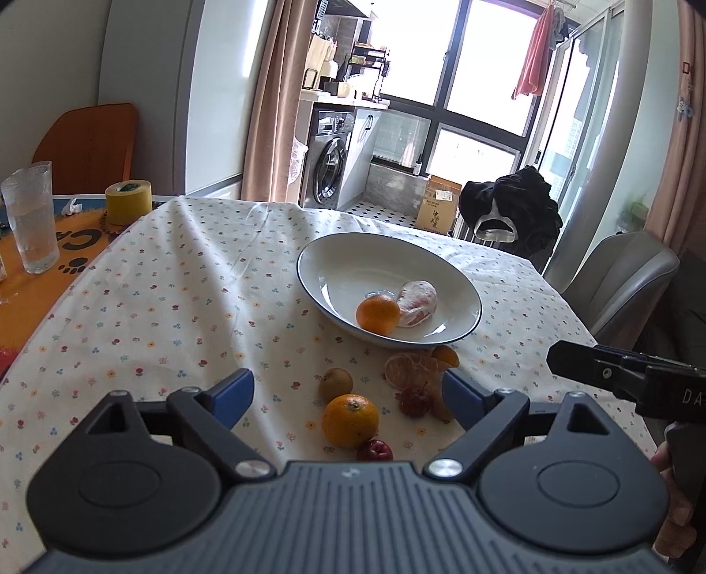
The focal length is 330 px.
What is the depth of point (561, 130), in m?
1.648
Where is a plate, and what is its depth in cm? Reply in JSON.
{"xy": [463, 293], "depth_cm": 37.2}
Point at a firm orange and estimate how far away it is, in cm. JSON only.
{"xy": [350, 421], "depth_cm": 20.6}
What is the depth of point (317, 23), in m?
1.262
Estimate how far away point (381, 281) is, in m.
0.401
